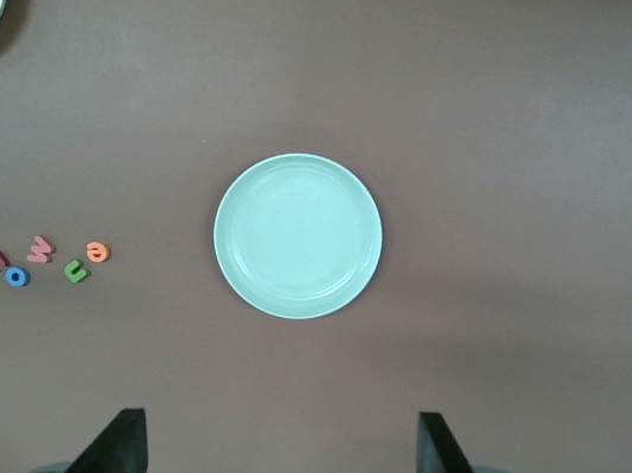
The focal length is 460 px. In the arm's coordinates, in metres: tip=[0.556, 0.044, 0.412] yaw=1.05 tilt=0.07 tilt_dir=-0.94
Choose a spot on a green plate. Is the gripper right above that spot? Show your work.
Green plate: pixel (299, 237)
Spot straight below the gripper: (314, 242)
Error right in the image ≈ -0.017 m
Error up in the image ≈ 0.006 m
Image right, in the arm's axes = (cos(yaw), sin(yaw)) = (cos(1.05), sin(1.05)) = (0.498, 0.867)
Image up, in the arm's axes = (-sin(yaw), cos(yaw)) = (-0.867, 0.498)
Move = error right * image right + error up * image up = -0.017 * (0.498, 0.867) + 0.006 * (-0.867, 0.498) = (-0.014, -0.012) m
Target = tip + move = (0.556, 0.044) + (-0.014, -0.012) = (0.542, 0.032) m
Distance to move = sqrt((-0.014)^2 + (-0.012)^2) = 0.018 m
Lined up (within 0.02 m)? 0.018 < 0.02, so yes
